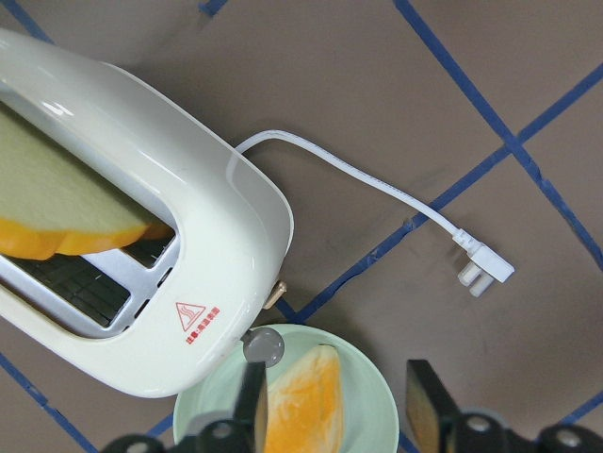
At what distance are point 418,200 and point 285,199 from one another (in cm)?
11.2

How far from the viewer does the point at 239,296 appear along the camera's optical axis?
0.23 m

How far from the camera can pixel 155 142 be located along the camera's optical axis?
21.8cm

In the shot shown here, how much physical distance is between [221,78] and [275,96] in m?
0.05

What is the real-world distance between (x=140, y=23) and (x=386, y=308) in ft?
1.03

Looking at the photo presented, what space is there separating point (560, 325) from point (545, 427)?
99 millimetres

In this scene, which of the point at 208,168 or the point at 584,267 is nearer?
the point at 208,168

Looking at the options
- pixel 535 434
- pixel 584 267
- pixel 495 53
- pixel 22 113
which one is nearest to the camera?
pixel 22 113

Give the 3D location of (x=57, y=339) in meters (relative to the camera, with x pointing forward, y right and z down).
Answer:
(0.230, -0.132, 0.061)

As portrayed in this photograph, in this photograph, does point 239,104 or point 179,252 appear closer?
point 179,252

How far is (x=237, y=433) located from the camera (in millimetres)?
108

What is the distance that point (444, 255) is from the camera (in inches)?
14.72

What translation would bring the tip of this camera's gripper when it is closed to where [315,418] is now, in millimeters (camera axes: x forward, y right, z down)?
(197, -4, 99)

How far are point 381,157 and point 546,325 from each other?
208 mm

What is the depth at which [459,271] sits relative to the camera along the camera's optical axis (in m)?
0.38

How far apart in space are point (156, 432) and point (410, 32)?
1.384 ft

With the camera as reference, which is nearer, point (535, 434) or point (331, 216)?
point (331, 216)

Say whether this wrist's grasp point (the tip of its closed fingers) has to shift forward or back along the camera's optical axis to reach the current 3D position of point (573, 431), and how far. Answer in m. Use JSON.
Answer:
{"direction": "back", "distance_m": 0.057}

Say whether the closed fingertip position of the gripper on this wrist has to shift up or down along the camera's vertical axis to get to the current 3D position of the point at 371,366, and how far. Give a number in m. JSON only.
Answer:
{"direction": "down", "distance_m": 0.060}

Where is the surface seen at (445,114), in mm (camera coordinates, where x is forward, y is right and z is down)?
(354, 112, -88)

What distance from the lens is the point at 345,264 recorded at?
14.89 inches

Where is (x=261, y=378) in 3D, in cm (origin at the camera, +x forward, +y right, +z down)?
(14.1, -1.5, 5.0)

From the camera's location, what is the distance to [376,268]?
37.8 centimetres

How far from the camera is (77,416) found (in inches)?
16.28

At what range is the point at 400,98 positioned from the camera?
35.3cm

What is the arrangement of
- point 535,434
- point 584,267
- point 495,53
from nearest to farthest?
point 495,53 < point 584,267 < point 535,434

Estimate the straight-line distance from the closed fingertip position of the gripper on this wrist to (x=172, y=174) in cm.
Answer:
12.8
